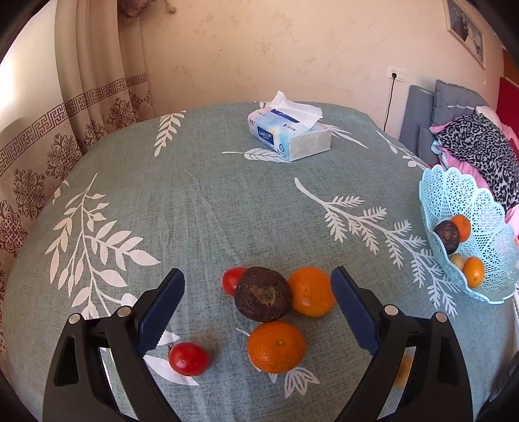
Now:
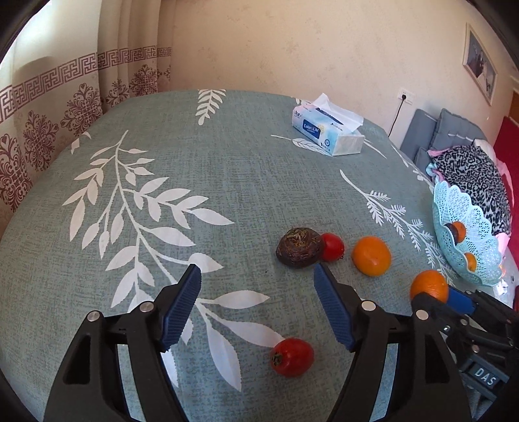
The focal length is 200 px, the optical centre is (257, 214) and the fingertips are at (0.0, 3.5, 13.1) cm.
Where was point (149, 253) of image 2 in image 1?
[96, 293]
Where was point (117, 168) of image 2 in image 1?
[82, 216]
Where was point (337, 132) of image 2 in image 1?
[288, 133]
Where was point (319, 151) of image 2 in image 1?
[274, 159]
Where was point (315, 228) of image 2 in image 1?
[243, 260]
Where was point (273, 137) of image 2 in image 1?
[223, 155]
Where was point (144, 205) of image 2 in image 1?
[97, 250]
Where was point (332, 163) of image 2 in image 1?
[286, 172]
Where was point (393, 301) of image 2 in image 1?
[343, 345]
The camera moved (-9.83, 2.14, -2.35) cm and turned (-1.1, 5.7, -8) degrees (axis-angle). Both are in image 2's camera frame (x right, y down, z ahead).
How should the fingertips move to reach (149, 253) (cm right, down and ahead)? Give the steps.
Same point in image 1: (96, 293)
Lens distortion: too large to triangulate
Depth by eye ≈ 15.4 cm
Right of the camera ≈ -9.4 cm
Down from the camera ≈ 3.4 cm
Offset = (right, down, depth) - fingertips = (-9.4, 3.4, 15.4) - (0.0, 3.5, 13.1) = (-9.4, -0.1, 2.3) cm
Between the fingers? no
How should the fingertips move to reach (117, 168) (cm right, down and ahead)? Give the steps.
Same point in image 1: (82, 216)
Lens distortion: too large to triangulate
Depth by eye ≈ 21.3 cm
Right of the camera ≈ -18.6 cm
Down from the camera ≈ -6.0 cm
Offset = (right, down, depth) - fingertips = (-18.6, -6.0, 21.3) - (0.0, 3.5, 13.1) = (-18.6, -9.5, 8.2) cm
Between the fingers? no
